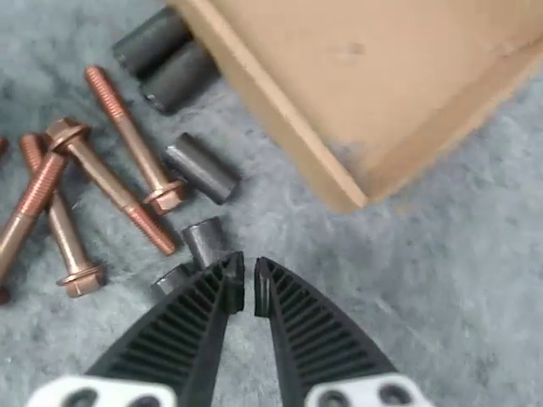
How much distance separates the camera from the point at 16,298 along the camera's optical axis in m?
0.170

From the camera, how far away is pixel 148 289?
0.183 m

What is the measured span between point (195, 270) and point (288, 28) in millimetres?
138

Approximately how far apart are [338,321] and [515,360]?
0.564 feet

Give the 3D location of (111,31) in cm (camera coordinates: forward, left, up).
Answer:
(19.2, 8.4, 8.6)

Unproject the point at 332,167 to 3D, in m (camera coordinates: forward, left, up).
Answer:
(0.160, -0.022, 0.015)

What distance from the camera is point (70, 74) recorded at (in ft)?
0.609

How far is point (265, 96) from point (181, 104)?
0.160ft

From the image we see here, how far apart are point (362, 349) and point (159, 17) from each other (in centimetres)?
17.6

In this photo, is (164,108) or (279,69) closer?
(164,108)

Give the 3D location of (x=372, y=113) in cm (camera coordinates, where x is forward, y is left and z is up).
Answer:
(21.3, -5.2, 5.1)

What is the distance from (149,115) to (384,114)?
0.126 metres

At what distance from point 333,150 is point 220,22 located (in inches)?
3.41

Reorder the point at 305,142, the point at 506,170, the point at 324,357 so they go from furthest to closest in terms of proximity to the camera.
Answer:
the point at 506,170 → the point at 305,142 → the point at 324,357

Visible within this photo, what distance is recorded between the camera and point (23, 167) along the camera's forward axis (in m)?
0.176

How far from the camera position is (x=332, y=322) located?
98 millimetres

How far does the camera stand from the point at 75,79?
0.609 feet

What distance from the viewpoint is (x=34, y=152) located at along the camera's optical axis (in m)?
0.169

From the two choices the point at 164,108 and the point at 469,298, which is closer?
the point at 164,108

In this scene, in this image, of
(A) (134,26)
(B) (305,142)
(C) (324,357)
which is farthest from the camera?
(A) (134,26)

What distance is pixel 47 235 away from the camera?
175mm

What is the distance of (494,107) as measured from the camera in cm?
19.8
